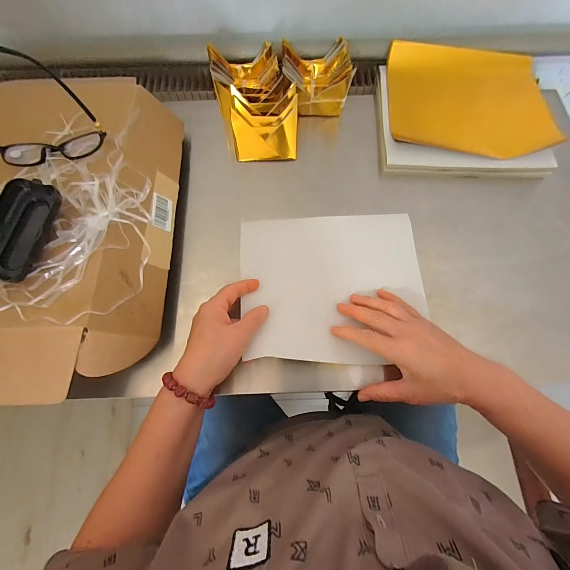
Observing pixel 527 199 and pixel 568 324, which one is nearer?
pixel 568 324

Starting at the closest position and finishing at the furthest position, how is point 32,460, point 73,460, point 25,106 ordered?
point 25,106, point 32,460, point 73,460

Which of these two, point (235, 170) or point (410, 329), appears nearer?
point (410, 329)

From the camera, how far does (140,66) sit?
55.8 centimetres

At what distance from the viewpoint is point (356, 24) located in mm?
529

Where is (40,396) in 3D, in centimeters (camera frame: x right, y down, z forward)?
(-25.0, 11.4, 30.9)

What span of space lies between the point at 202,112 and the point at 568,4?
2.092 ft

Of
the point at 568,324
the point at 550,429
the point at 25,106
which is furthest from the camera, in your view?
the point at 25,106

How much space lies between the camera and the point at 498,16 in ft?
1.71

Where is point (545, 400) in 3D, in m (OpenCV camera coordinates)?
(0.260, 0.115, 0.302)

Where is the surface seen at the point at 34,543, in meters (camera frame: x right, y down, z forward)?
(-0.490, 0.505, 0.590)

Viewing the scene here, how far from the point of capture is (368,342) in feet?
1.13

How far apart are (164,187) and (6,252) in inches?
7.64

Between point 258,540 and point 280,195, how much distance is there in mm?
407

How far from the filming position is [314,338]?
1.231 feet

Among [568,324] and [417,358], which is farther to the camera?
[568,324]

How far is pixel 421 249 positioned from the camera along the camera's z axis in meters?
0.43

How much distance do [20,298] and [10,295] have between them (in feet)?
0.04

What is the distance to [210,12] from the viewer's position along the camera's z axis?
504 mm

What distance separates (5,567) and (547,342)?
92.9 centimetres

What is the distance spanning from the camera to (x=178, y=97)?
55.7 centimetres

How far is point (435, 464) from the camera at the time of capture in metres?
0.28

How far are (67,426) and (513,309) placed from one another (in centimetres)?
92.9
